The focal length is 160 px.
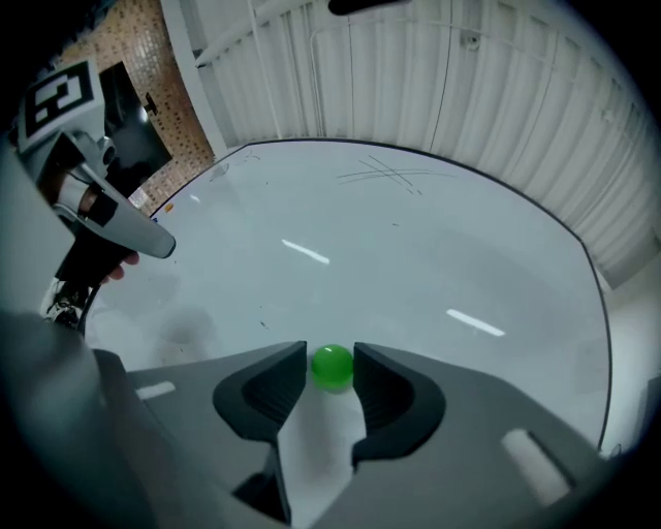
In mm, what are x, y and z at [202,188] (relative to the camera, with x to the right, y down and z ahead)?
(-345, -199, 328)

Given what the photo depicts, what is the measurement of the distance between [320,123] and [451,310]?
84.16 inches

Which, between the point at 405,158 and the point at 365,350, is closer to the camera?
the point at 365,350

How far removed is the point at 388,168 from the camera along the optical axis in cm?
25.9

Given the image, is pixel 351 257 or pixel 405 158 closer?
pixel 351 257

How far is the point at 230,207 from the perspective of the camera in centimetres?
24.1

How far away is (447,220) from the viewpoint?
0.572 ft

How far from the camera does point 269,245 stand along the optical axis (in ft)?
0.581

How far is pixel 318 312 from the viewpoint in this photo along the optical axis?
0.422 ft

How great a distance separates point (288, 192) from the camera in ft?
0.783

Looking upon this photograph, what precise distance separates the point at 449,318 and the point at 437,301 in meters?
0.019

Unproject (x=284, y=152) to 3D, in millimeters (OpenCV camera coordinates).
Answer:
(-128, -305, 371)

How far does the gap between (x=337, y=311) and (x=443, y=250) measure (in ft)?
0.434

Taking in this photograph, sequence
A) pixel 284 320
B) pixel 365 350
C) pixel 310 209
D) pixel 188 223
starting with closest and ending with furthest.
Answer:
pixel 365 350 → pixel 284 320 → pixel 310 209 → pixel 188 223

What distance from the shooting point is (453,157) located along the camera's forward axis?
115.0cm

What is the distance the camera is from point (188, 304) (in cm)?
14.3

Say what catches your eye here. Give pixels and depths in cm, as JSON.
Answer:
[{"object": "glossy white whiteboard", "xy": [444, 258], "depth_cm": 14.4}, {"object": "small round green magnet", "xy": [332, 369], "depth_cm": 10.0}]

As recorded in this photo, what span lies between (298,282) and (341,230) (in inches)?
3.04
